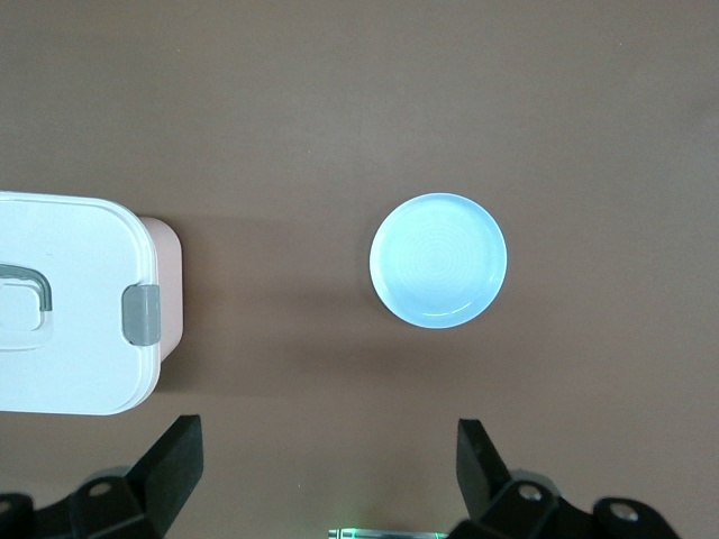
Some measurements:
1. Relative to the hand, does the white lidded box @ (67, 303) fall on the left or right? Not visible? Then just say 'can't see it'.
Left.
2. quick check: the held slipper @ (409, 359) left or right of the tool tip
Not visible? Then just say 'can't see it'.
can't see it
